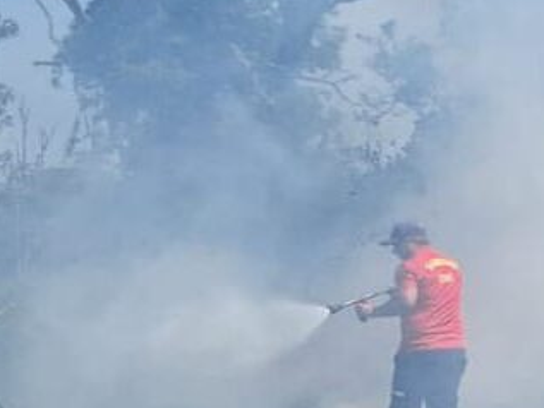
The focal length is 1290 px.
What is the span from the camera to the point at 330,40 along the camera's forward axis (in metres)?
22.1

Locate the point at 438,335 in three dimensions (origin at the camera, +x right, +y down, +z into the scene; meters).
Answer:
(1.25, 0.99, 9.71)

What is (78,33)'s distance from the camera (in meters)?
21.6

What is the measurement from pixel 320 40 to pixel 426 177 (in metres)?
5.44

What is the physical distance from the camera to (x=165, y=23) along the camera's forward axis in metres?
20.4

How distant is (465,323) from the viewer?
14.8 metres

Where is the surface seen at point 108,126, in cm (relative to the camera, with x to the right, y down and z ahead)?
(-250, -121, 2024)

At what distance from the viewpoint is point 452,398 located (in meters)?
9.68

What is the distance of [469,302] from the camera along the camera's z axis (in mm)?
15038

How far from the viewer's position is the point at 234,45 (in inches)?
801

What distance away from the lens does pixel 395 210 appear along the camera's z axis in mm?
17422

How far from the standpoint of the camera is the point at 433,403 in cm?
964

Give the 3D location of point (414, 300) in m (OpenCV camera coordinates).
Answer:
(1.06, 0.72, 9.60)
